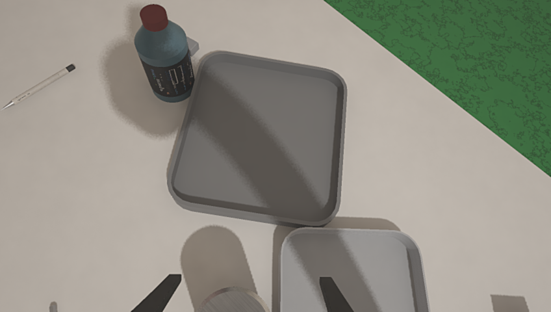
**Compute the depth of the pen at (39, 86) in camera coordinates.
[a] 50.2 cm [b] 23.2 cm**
a

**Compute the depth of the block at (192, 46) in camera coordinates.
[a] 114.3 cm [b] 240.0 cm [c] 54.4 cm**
c

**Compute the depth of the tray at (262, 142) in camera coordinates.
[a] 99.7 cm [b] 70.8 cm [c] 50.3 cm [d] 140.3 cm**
c

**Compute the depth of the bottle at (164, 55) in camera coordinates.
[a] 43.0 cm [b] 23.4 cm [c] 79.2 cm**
a

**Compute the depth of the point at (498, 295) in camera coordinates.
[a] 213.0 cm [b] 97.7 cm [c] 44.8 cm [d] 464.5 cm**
c

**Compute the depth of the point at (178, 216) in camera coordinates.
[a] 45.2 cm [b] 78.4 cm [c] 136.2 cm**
a

